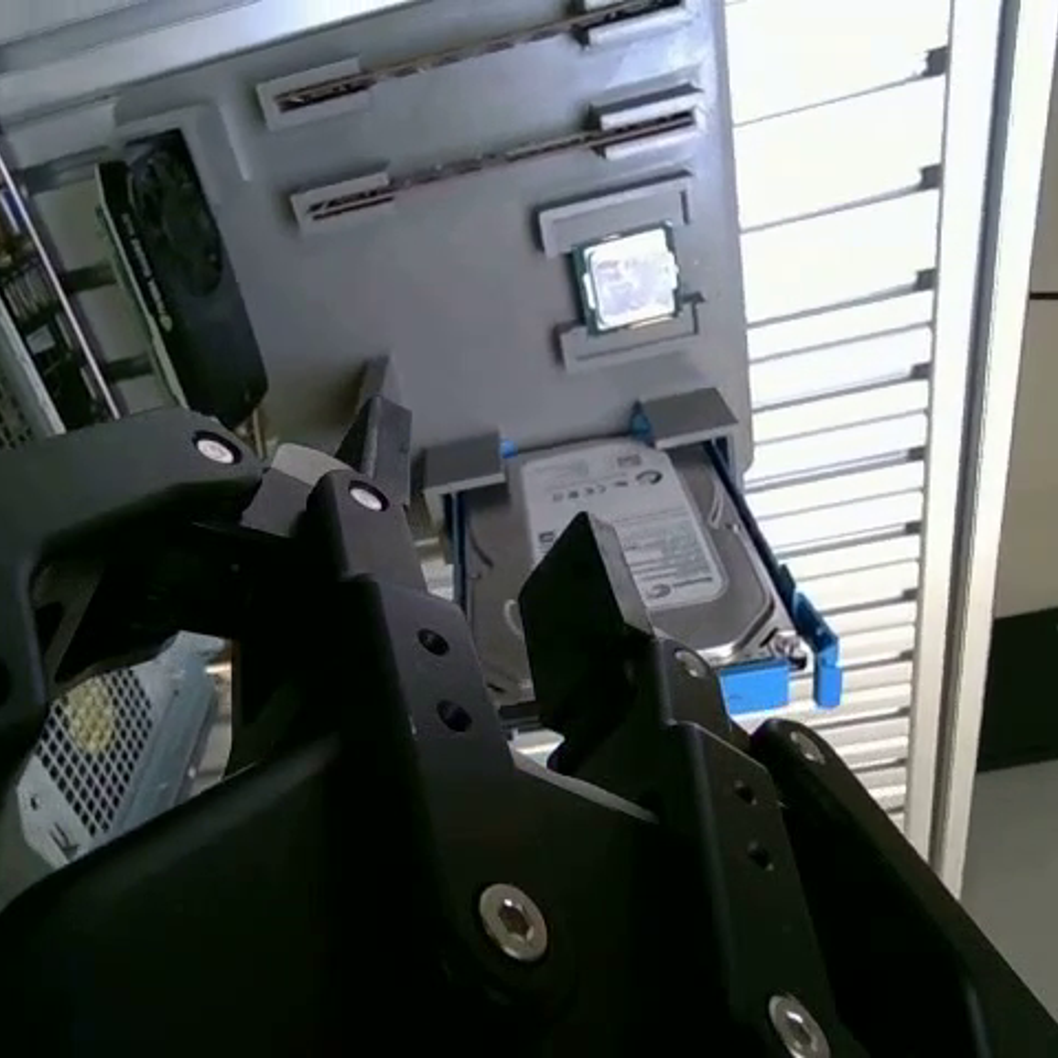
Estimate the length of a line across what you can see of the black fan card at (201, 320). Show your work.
Actual size: about 9.3 cm
Opposite edges: (134, 145), (240, 423)
Size in pixels = sqrt((240 - 134)^2 + (423 - 145)^2) = 298 px
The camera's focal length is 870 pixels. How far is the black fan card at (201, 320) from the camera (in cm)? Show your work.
Distance from the camera = focal length * actual size / size in pixels = 870 * 9.3 / 298 = 27.2 cm
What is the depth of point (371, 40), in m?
0.301
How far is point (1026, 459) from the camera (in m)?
1.204
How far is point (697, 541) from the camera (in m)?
0.298
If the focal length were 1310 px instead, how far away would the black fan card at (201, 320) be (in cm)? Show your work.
Distance from the camera = focal length * actual size / size in pixels = 1310 * 9.3 / 298 = 40.9 cm
